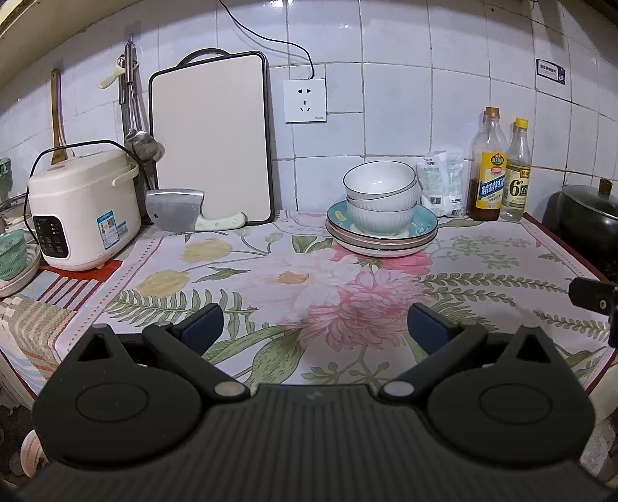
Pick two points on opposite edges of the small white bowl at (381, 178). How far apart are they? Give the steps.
Physical span ≈ 12.6 cm
Edges: (344, 185), (415, 171)
Span in pixels = √((415 − 344)² + (185 − 171)²) = 72 px
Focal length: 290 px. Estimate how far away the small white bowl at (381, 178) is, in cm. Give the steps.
Depth = focal length × physical span / span in pixels = 290 × 12.6 / 72 = 50.8 cm
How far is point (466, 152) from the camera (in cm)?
59.4
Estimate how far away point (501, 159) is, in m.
0.536
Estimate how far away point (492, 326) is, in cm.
31.7
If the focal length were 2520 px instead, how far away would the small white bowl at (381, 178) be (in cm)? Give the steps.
Depth = focal length × physical span / span in pixels = 2520 × 12.6 / 72 = 441.0 cm
